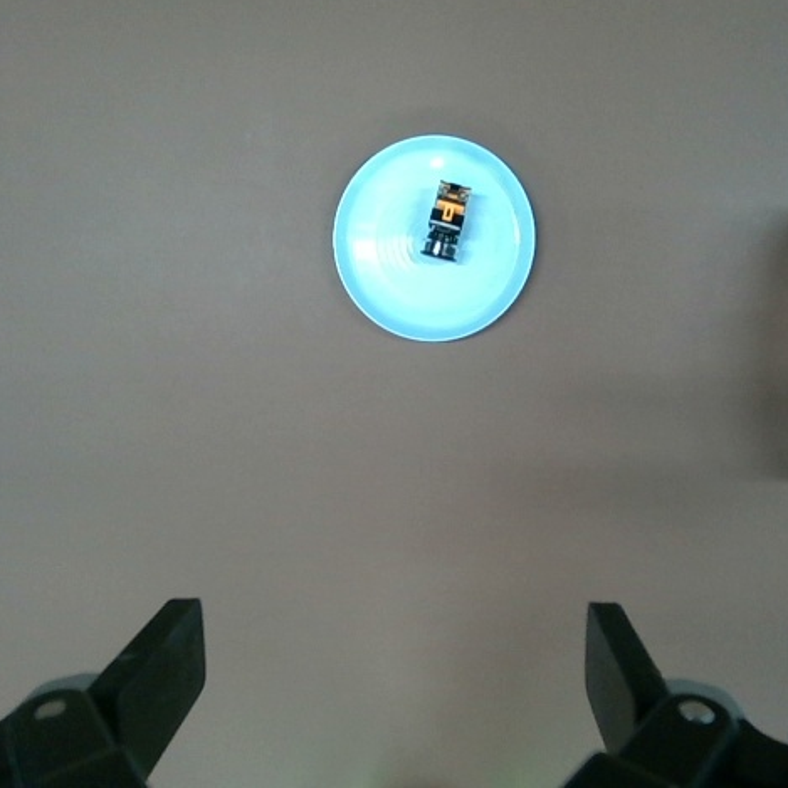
the blue dish seen at (427, 299), width
Options: 10.1 centimeters | 34.1 centimeters | 5.5 centimeters | 18.5 centimeters
Answer:
18.5 centimeters
Depth to the blue dish seen at (427, 299), please.
Options: 410.4 centimeters | 115.3 centimeters | 217.6 centimeters | 61.1 centimeters
Answer:
61.1 centimeters
